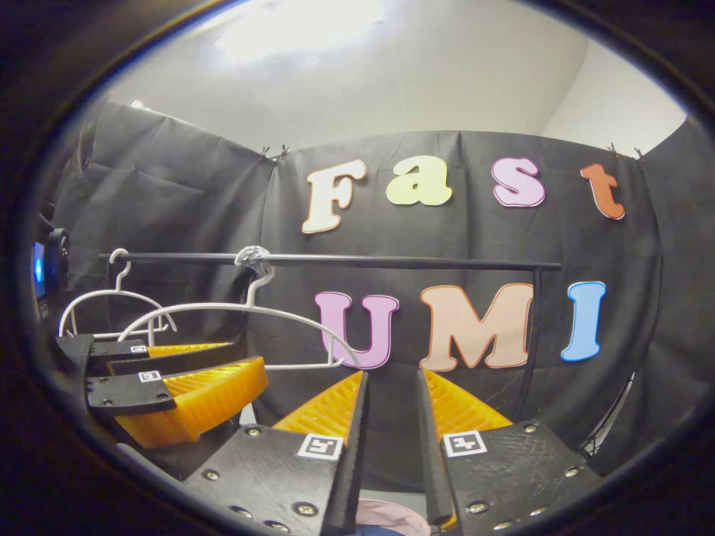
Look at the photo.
(1) Q: distance between the thin black upright post at x=536, y=326 and the spot at pixel x=290, y=356? In inches, please.
Solution: 33.1 inches
(2) Compare the depth of the thin black upright post at x=536, y=326 and the spot at pixel x=430, y=392; which is closer to the camera?
Solution: the spot at pixel x=430, y=392
(3) Guess how far the spot at pixel x=290, y=356 is from the lens. In inches, please.
Solution: 33.7 inches
(4) What's the camera's distance to the spot at pixel x=249, y=294? In inches, please.
Solution: 12.2 inches
(5) the depth at the spot at pixel x=512, y=226? In inches, please.
Solution: 25.1 inches
(6) What's the as-the-crow-flies distance from the spot at pixel x=402, y=201 to the spot at pixel x=237, y=224? In inches, please.
Solution: 29.2 inches
(7) Which object, the spot at pixel x=237, y=224 or the spot at pixel x=292, y=420, has more distance to the camera?
Solution: the spot at pixel x=237, y=224
